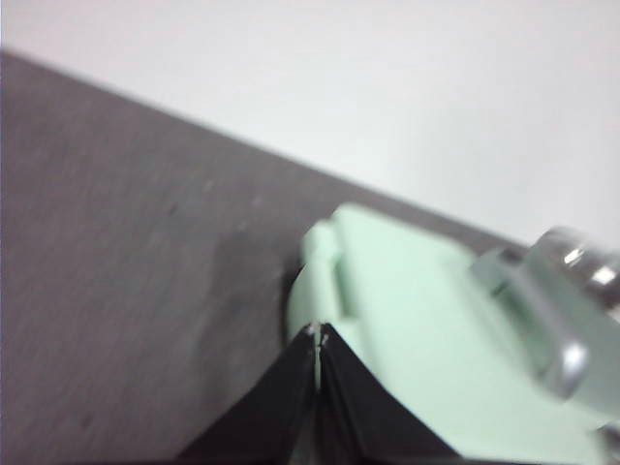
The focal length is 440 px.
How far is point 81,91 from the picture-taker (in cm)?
64.2

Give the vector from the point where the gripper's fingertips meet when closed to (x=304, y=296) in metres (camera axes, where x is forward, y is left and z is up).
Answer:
(0.224, 0.011, -0.021)

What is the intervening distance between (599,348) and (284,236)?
331mm

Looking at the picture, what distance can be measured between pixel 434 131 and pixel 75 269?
597mm

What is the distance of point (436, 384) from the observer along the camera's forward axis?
27.3 centimetres

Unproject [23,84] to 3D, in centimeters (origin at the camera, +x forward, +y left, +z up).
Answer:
(58.5, 38.9, 19.7)

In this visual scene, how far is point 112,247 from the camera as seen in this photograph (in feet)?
1.278

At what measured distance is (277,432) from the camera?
0.073 metres

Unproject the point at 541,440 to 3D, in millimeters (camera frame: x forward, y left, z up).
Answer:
(269, -136, -126)

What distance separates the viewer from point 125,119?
2.047 ft

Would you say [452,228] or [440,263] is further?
[452,228]

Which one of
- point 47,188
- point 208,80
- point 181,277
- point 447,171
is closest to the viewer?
point 181,277

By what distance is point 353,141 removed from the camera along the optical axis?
2.448 feet

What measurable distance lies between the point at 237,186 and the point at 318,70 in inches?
9.21

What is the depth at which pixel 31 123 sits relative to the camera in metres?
0.509

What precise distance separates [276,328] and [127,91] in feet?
1.571

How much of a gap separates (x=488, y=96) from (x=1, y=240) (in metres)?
0.697

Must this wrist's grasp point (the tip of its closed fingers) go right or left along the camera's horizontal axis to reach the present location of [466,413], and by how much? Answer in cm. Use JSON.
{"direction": "right", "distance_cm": 8.7}

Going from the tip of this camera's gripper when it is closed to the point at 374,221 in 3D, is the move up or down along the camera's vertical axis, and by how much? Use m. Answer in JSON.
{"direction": "up", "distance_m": 0.042}

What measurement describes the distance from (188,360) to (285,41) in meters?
0.505

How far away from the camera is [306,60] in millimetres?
671

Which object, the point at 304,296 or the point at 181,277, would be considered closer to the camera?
the point at 304,296

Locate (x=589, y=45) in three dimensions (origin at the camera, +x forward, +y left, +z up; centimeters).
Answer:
(70.7, -43.7, 30.2)

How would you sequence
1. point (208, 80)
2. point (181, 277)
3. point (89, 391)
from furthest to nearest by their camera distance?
point (208, 80)
point (181, 277)
point (89, 391)

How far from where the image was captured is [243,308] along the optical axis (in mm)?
392

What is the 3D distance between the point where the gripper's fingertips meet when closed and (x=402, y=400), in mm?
151

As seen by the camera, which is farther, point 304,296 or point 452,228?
point 452,228
